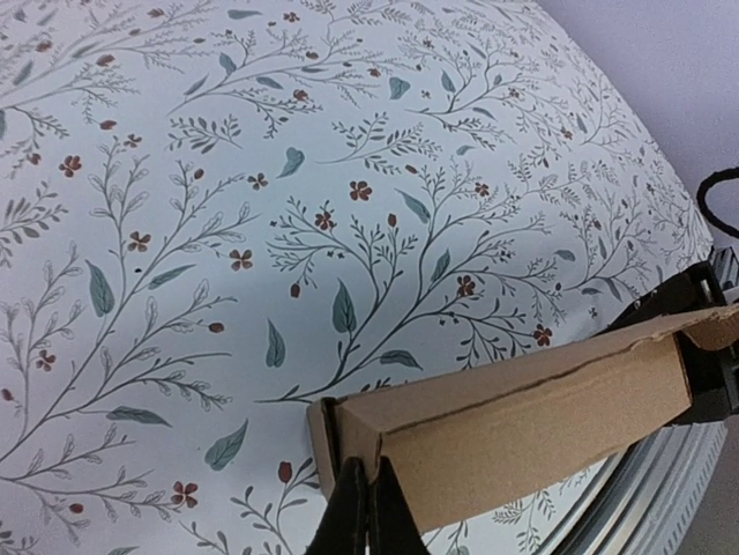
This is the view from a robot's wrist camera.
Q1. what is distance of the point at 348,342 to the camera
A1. 22.2 centimetres

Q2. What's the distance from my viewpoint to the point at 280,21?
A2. 30.6 centimetres

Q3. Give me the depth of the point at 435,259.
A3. 26.2 centimetres

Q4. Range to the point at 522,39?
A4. 44.6 centimetres

